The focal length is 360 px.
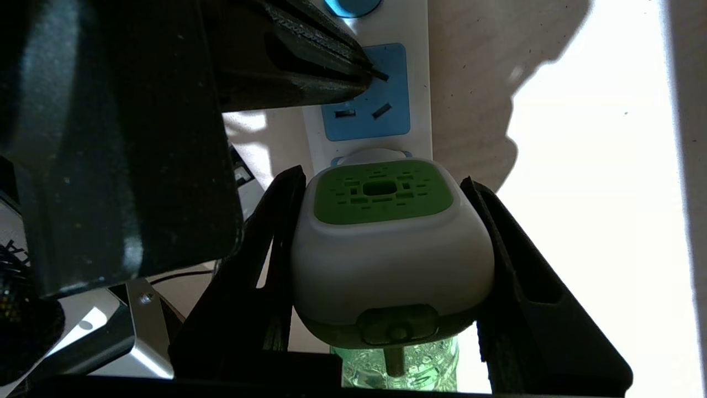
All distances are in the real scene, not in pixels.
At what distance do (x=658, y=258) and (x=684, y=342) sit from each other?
0.075 m

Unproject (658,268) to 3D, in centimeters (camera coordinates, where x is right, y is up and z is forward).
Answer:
(17.4, -3.9, 19.8)

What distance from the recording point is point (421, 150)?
171 millimetres

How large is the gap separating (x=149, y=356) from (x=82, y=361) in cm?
6.5

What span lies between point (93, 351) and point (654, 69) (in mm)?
459

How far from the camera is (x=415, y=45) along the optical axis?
0.153m

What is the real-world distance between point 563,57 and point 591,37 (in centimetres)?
1.2

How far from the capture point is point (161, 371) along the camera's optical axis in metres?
0.332

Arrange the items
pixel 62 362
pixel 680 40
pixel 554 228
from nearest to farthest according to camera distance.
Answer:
pixel 680 40 < pixel 554 228 < pixel 62 362

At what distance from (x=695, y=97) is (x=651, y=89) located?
0.059 feet

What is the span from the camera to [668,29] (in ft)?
0.470

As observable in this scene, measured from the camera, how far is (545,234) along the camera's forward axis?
0.662 ft

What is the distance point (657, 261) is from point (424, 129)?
0.513 ft

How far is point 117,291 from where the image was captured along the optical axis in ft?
1.100

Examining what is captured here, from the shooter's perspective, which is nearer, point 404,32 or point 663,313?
point 404,32

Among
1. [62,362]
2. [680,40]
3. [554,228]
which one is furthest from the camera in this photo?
[62,362]

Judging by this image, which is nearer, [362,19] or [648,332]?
[362,19]

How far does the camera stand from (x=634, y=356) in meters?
0.232

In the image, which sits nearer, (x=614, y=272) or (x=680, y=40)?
(x=680, y=40)

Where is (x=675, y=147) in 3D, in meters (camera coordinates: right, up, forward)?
(0.153, 0.025, 0.165)

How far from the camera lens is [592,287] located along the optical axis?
213 mm

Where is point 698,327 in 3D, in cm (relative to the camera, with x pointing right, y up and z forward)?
(21.3, -7.9, 21.5)

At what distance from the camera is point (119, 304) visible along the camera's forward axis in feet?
1.087
